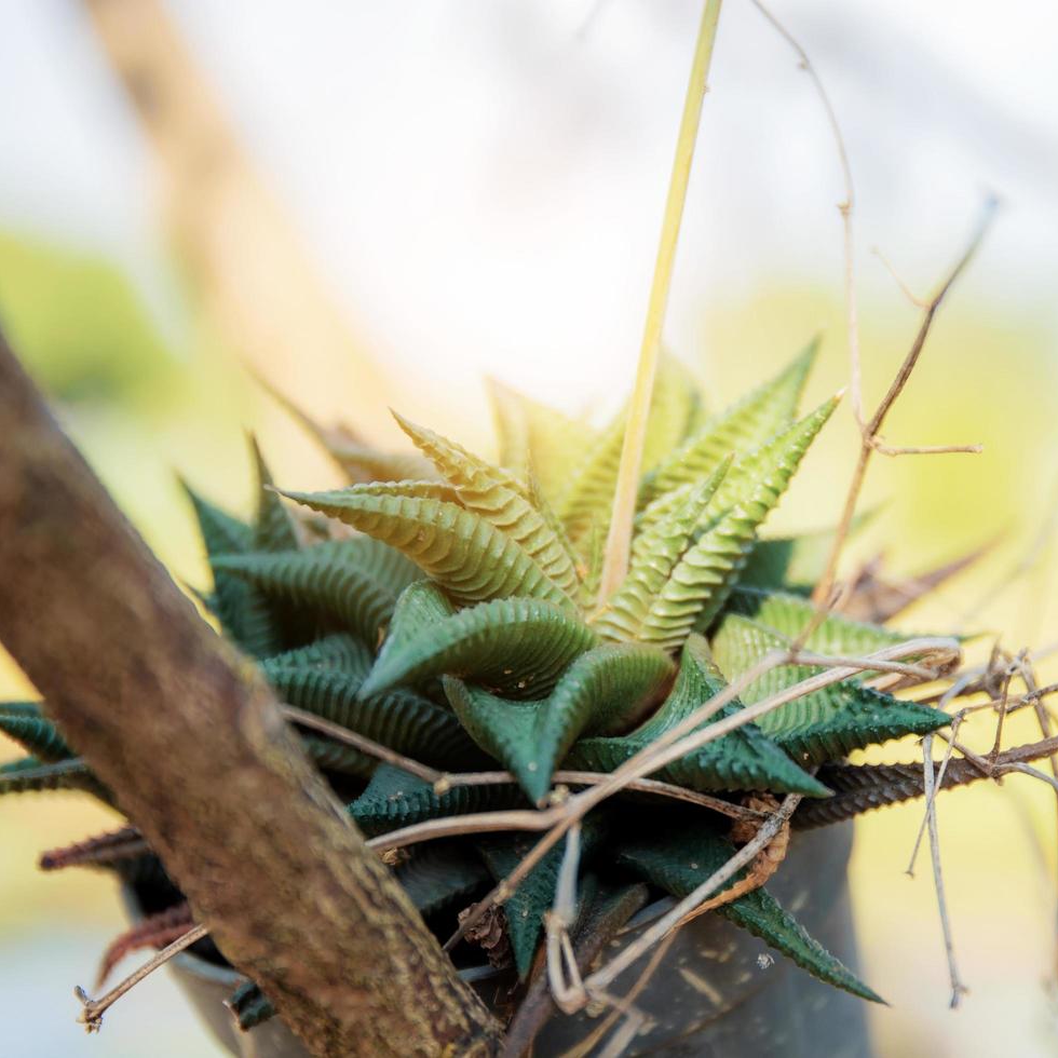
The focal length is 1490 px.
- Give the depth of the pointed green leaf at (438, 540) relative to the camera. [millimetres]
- That's 233 mm.
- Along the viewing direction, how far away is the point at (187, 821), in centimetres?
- That's 19.2 cm.
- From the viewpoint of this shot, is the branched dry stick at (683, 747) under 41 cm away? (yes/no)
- yes
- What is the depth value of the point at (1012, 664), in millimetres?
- Around 254 mm.
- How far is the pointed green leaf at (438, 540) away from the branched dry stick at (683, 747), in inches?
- It's about 2.0 in.
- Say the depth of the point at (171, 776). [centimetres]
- 18.8 cm or so.
